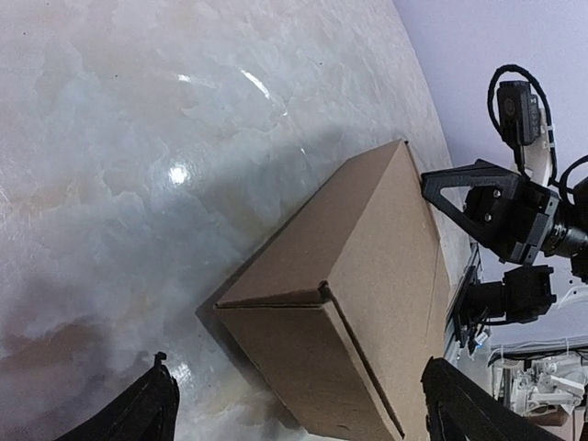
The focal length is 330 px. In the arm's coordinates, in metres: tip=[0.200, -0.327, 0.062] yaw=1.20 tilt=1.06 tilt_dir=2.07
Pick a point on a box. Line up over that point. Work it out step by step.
Box: at (335, 312)
Where the gripper would land: (202, 361)
Error right in the picture ≈ 0.007 m
Error up in the picture ≈ 0.022 m
Picture right, in the arm's axes = (cos(yaw), sin(yaw)) = (cos(1.20), sin(1.20)) = (0.362, 0.932)
Picture up, in the arm's axes = (-sin(yaw), cos(yaw)) = (-0.932, 0.362)
Move = error right × picture right + error up × picture up = 0.007 × (0.362, 0.932) + 0.022 × (-0.932, 0.362) = (-0.018, 0.014) m
Goal = tip + move = (0.200, -0.327) + (-0.018, 0.014) = (0.182, -0.313) m
Length of the move = √((-0.018)² + 0.014²) = 0.023 m
Lined up to begin with (within 0.02 m)? 0.023 ≥ 0.02, so no
